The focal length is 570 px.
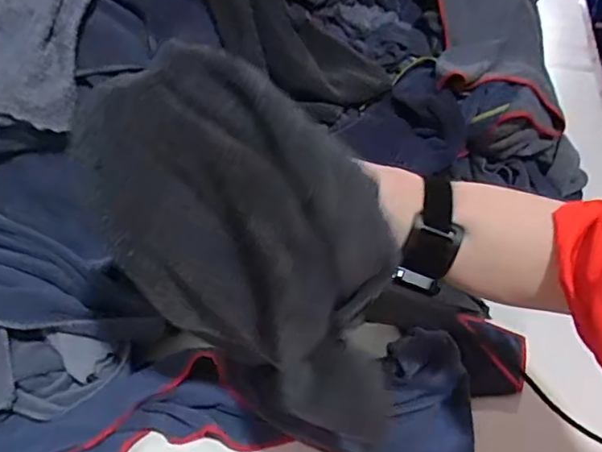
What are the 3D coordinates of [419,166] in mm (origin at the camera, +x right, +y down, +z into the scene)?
(151, -76, 709)

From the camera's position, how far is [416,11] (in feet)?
2.913

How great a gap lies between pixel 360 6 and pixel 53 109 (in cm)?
43.2

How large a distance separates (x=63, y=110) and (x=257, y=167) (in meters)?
0.325

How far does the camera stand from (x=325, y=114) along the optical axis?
2.285 ft

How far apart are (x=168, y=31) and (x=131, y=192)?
0.321 metres

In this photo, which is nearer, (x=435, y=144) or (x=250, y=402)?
(x=250, y=402)

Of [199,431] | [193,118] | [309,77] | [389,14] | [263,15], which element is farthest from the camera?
[389,14]

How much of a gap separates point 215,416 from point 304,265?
272 mm

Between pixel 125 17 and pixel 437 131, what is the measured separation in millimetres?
369

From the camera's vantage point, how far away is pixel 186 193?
350mm

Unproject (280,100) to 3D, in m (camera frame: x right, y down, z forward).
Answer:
(-0.011, -0.073, 0.333)

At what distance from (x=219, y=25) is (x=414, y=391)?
416 millimetres

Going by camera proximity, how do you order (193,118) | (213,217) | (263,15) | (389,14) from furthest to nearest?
(389,14)
(263,15)
(213,217)
(193,118)

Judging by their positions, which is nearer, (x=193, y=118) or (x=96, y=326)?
(x=193, y=118)

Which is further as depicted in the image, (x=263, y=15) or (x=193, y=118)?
(x=263, y=15)

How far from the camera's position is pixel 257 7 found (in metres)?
0.596

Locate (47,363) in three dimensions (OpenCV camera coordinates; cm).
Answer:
(-22.7, 12.5, 55.3)

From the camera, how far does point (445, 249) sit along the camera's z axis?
0.372 m

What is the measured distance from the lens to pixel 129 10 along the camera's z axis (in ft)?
1.970

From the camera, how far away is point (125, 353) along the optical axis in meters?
0.555

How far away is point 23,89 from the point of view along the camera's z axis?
555 mm

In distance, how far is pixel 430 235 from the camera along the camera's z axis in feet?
1.211
